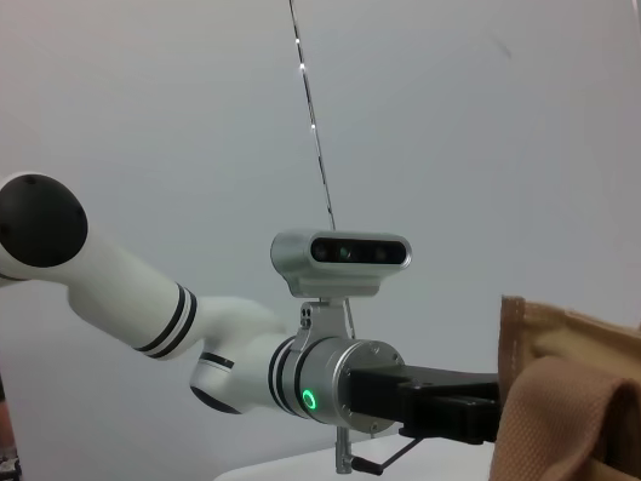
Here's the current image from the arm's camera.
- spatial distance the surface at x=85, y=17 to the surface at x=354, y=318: 45 cm
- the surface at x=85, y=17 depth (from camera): 80 cm
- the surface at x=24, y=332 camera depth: 82 cm
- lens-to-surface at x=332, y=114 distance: 84 cm
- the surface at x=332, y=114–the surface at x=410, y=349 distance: 29 cm
